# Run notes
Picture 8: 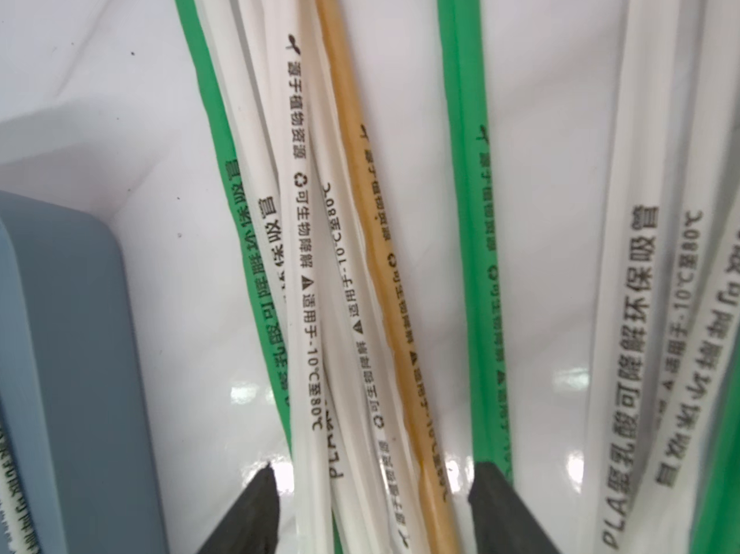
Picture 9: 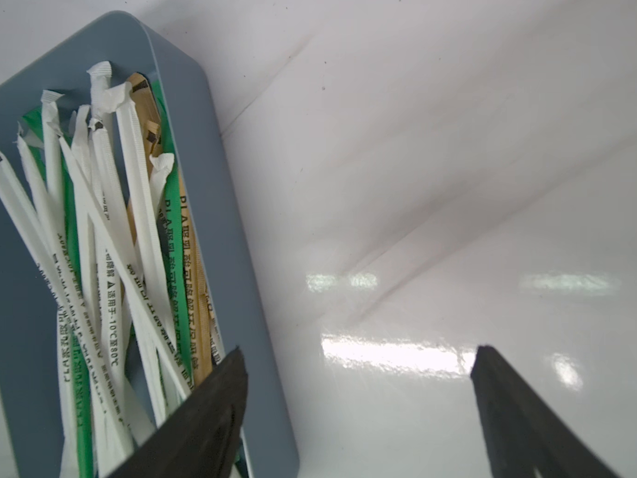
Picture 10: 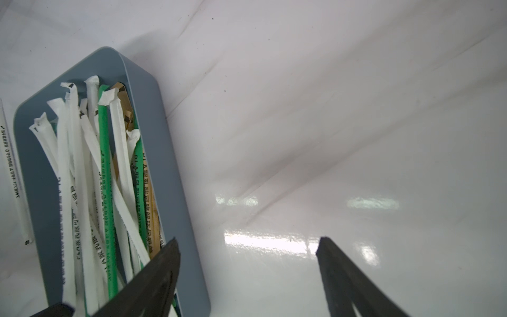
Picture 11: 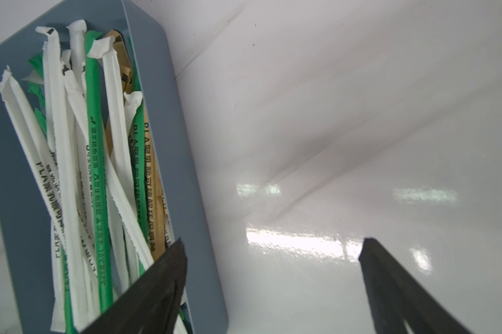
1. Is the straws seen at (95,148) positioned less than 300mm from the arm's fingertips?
Yes.
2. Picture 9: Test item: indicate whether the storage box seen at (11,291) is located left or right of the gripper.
Left.
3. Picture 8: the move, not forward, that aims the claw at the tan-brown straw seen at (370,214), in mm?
Left: 2mm, then up: 52mm.
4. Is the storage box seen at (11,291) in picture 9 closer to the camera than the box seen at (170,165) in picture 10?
No.
